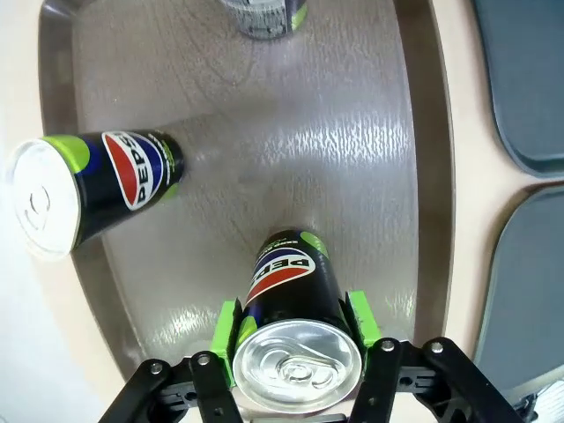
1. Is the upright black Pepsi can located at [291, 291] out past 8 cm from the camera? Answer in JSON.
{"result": true}
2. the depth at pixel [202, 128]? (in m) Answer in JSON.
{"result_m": 0.209}
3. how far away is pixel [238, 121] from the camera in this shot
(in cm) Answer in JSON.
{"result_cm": 20.7}
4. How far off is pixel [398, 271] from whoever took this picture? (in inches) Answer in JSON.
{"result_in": 9.2}
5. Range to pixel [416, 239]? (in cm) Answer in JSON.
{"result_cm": 22.5}
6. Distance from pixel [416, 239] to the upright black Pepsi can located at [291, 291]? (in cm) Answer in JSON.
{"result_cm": 13.9}
